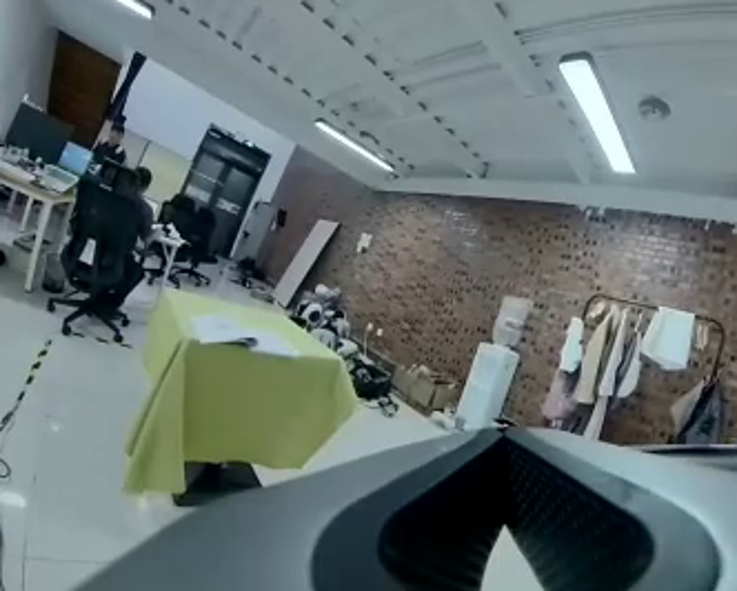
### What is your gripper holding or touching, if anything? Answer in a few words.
Nothing that can be seen

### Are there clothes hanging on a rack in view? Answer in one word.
Yes

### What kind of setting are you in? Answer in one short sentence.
I am in an office-like room with a brick wall and a shiny pale floor.

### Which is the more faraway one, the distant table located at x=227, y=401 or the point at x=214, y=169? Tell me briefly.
That would be the point at x=214, y=169.

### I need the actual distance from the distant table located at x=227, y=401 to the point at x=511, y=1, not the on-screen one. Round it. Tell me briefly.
Looks like 2.5 m.

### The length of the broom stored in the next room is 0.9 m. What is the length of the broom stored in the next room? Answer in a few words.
0.9 m

